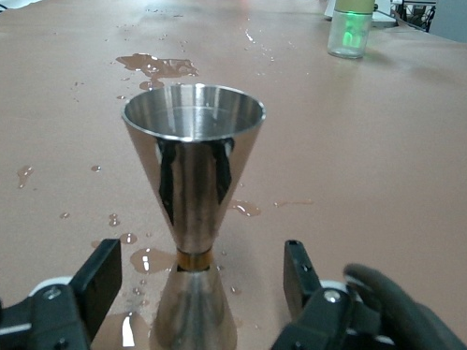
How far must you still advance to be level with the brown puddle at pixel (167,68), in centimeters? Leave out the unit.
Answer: 42.0
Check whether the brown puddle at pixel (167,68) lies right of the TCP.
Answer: No
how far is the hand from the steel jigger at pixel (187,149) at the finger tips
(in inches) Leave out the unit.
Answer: 3.3
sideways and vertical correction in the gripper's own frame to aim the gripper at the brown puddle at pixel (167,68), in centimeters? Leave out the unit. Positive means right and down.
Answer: [-8.1, -12.1]
